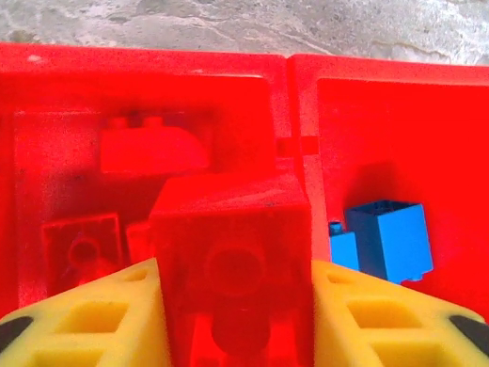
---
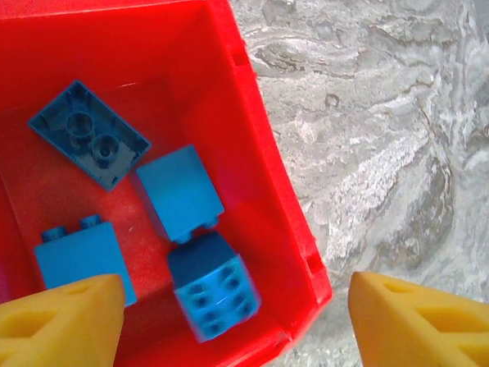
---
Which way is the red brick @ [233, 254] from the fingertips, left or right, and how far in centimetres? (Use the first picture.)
Left: 0.1 centimetres
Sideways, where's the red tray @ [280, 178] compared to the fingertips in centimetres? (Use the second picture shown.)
Right: 1.8 centimetres
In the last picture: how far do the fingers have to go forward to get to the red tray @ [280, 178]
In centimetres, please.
4.7 centimetres
